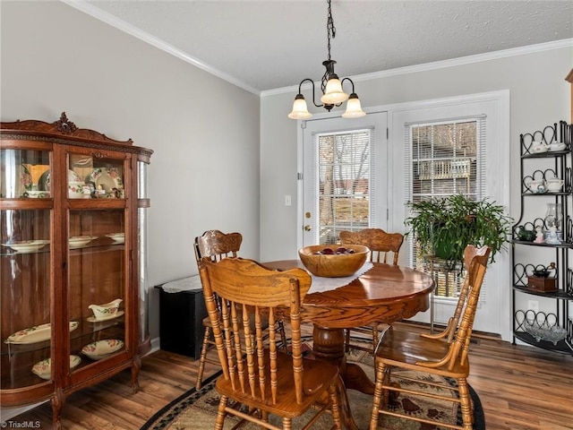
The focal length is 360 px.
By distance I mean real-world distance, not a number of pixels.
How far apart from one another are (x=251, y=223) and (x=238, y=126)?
42.6 inches

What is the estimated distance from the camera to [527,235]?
2861 millimetres

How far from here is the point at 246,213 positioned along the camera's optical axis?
406cm

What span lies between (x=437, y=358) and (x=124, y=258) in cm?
184

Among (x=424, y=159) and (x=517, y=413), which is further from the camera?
(x=424, y=159)

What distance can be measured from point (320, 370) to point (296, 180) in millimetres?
2738

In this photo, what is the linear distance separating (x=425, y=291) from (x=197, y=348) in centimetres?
182

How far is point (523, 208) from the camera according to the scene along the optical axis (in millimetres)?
3047

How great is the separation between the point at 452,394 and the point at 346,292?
119 cm

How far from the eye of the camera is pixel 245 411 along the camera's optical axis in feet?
6.68

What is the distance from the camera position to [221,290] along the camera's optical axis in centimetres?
136

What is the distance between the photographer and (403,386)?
7.49 feet

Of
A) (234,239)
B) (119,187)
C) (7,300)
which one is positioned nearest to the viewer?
(7,300)

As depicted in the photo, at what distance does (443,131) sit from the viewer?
11.1 feet

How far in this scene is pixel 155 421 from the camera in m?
1.95

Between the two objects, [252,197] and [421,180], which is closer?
[421,180]

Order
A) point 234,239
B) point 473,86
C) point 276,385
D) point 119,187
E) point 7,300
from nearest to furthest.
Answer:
point 276,385 < point 7,300 < point 119,187 < point 234,239 < point 473,86

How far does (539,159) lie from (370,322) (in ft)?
8.15

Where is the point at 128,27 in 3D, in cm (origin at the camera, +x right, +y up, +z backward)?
(-117, 138, -266)

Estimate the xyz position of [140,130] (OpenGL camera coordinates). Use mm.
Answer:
(-1131, 654, -2785)

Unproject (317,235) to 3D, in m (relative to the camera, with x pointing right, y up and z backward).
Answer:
(0.34, -0.22, -3.96)

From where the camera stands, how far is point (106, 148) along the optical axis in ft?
6.88
